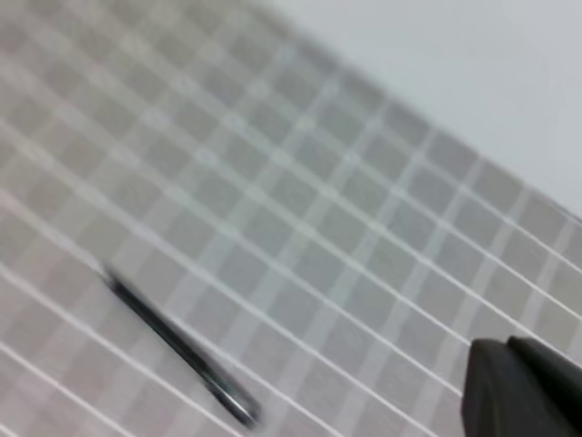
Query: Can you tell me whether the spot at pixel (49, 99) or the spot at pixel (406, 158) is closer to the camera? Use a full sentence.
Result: Out of the spot at pixel (49, 99) and the spot at pixel (406, 158), closest to the camera is the spot at pixel (49, 99).
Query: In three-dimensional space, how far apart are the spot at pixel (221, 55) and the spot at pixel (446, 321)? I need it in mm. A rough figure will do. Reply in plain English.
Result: Straight-line distance, the spot at pixel (221, 55) to the spot at pixel (446, 321): 282 mm.
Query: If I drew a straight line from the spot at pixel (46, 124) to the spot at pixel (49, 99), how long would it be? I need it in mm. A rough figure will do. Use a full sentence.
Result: Between the spot at pixel (46, 124) and the spot at pixel (49, 99), the distance is 20 mm.
